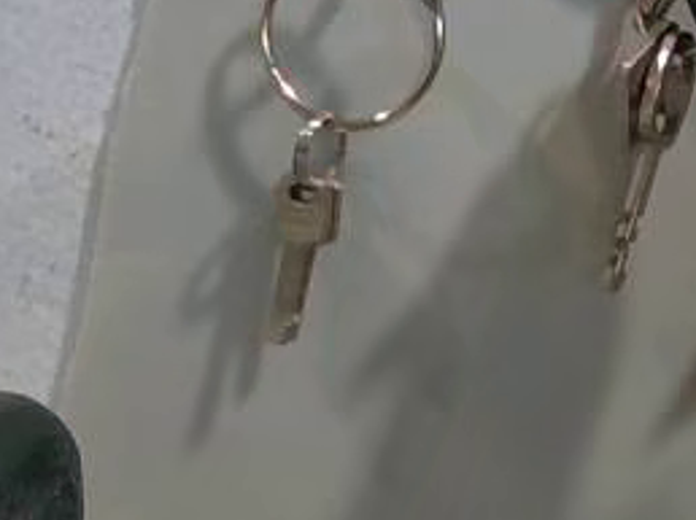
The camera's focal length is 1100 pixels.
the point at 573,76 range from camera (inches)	10.2
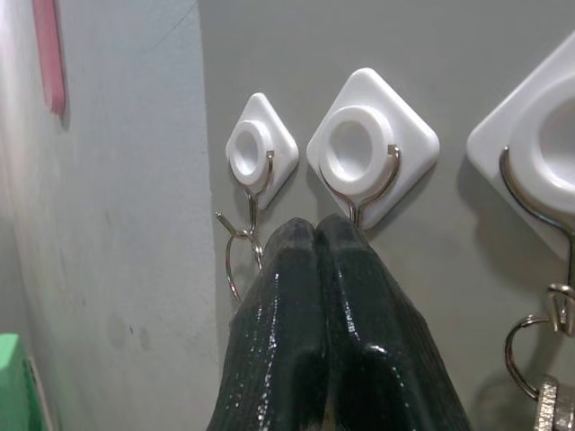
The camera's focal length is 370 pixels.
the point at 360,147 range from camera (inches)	4.4
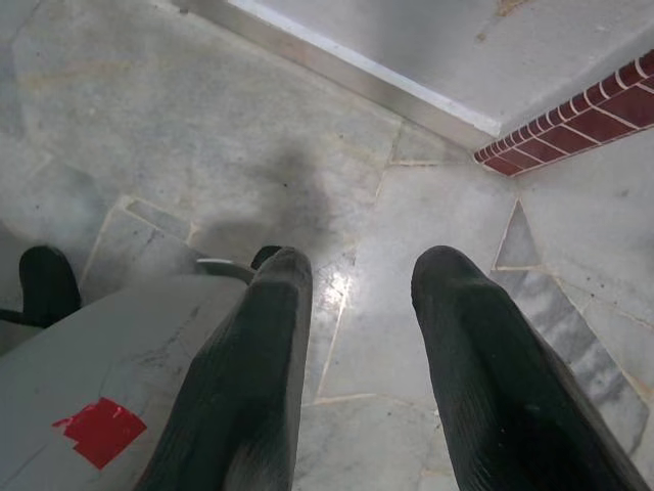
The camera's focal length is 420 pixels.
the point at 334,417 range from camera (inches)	25.3
